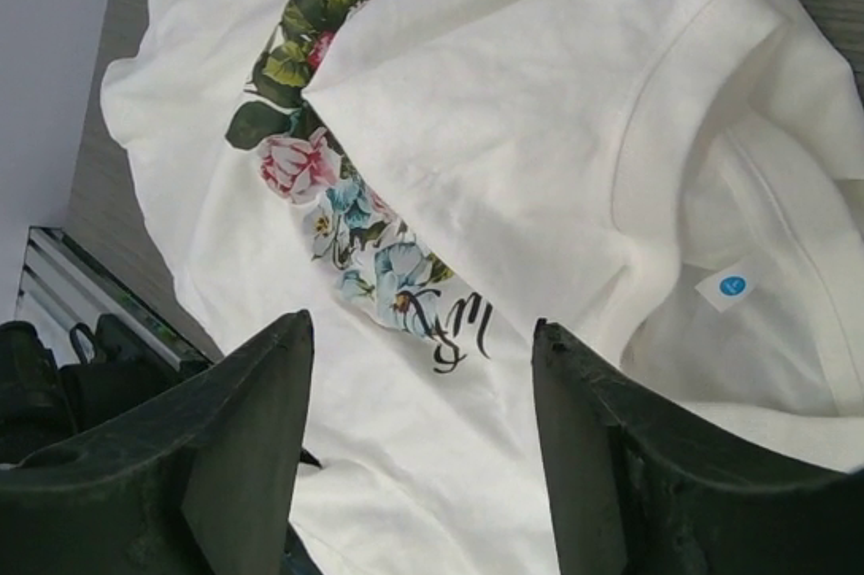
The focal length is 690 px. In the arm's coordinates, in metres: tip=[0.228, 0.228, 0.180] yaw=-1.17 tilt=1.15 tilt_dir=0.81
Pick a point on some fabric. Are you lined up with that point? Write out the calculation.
Fabric: at (486, 121)
Going straight down, the gripper lands at: (684, 332)
Gap right in the picture: about -0.033 m
Gap up in the picture: about 0.071 m
Picture right, in the arm's axes = (cos(yaw), sin(yaw)) = (cos(-1.17), sin(-1.17)) = (0.390, -0.921)
Picture up, in the arm's axes = (-sin(yaw), cos(yaw)) = (0.921, 0.390)
Move = gap right * picture right + gap up * picture up = -0.033 * (0.390, -0.921) + 0.071 * (0.921, 0.390) = (0.053, 0.058) m
Goal = tip + move = (0.228, 0.228) + (0.053, 0.058) = (0.281, 0.286) m
Distance to move = sqrt(0.053^2 + 0.058^2) = 0.079 m
Lined up (within 0.02 m)? 0.079 >= 0.02, so no
